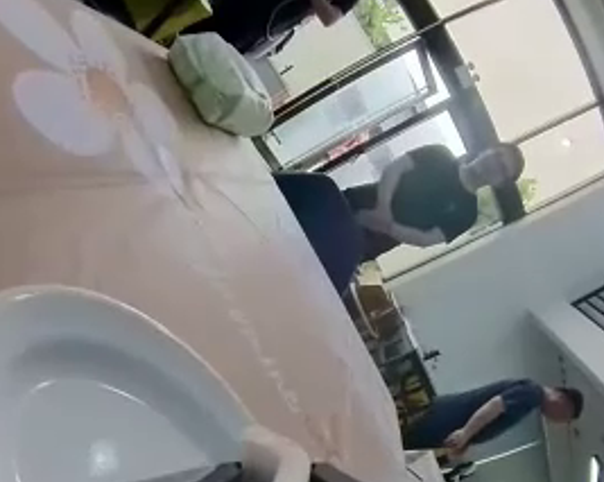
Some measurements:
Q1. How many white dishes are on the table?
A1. There is one white dish on the table.

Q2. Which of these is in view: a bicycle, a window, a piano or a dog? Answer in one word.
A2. Window

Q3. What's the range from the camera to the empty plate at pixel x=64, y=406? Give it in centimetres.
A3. approx. 7.8 centimeters

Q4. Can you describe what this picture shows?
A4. A sideways view of a room shows a table with a flower-patterned cover, a white dish and a pale green bundle on it, with people in dark clothes and large windows beyond.

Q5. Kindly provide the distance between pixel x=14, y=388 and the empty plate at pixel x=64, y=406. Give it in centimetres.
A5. approx. 1.7 centimeters

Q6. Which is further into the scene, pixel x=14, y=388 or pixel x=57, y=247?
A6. pixel x=57, y=247

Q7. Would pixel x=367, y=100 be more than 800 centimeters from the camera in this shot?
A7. no

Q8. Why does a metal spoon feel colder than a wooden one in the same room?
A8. Metal conducts heat away from your hand faster than wood does, so it feels colder.

